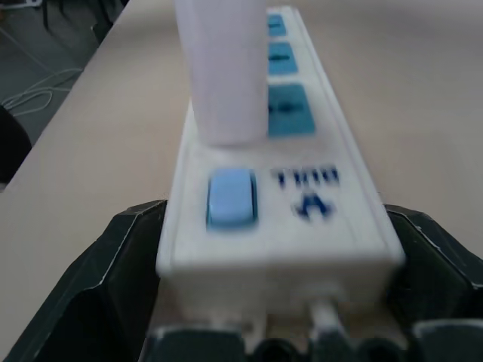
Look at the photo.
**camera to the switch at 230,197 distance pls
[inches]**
3.0 in

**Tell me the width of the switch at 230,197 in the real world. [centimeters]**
1.2 cm

